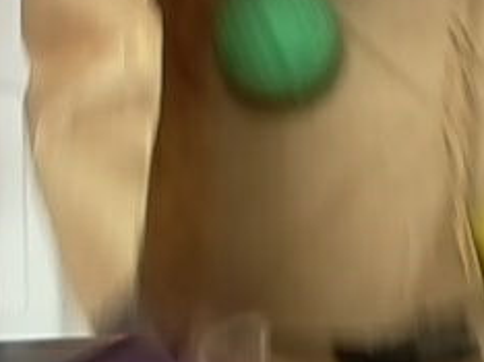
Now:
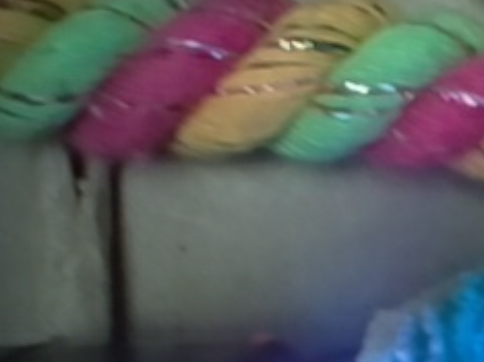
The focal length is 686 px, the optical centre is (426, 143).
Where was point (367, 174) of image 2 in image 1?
out of view
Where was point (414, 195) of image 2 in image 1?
out of view
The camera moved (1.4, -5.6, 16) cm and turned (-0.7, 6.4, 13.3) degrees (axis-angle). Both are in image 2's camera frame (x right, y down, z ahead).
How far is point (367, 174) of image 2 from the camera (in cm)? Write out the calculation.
In image 1: out of view, so can't triangulate
Estimated depth ≈ 7.9 cm
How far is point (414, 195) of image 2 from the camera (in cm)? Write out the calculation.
In image 1: out of view, so can't triangulate
Estimated depth ≈ 7.9 cm
